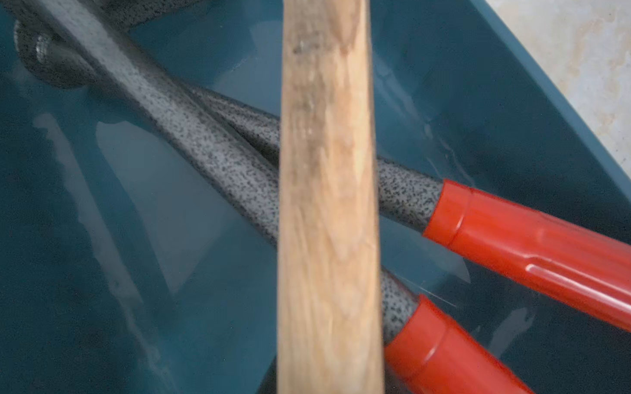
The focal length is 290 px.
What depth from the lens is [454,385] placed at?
0.263 feet

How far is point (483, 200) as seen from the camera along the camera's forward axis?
0.107 metres

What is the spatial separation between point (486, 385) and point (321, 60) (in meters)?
0.091

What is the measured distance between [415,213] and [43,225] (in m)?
0.195

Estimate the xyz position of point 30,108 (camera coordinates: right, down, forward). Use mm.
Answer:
(-177, -52, 182)

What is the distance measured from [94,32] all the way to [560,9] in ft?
1.035

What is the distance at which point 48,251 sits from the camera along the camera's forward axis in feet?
0.514

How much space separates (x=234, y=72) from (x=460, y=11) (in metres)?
0.137

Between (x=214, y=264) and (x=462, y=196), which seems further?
(x=214, y=264)

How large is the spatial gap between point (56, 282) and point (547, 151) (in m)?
0.250

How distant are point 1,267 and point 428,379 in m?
0.178

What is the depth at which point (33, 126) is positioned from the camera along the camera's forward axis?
17.9cm

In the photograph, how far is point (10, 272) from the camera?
5.23 inches

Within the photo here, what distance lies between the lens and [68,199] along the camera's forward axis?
0.171 m

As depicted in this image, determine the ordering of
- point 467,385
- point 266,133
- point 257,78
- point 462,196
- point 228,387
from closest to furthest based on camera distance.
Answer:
1. point 467,385
2. point 462,196
3. point 266,133
4. point 228,387
5. point 257,78

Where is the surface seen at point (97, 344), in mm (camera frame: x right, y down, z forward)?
(-112, 71, 152)

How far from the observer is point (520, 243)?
0.100m

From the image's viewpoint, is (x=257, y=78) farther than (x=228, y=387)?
Yes

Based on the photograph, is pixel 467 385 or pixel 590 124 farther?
pixel 590 124

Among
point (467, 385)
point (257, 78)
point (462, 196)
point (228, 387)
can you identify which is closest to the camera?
point (467, 385)

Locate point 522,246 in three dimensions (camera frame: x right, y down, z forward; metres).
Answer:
(0.072, 0.016, 0.100)

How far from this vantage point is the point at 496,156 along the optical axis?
0.164 metres

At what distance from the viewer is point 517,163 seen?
0.502 ft
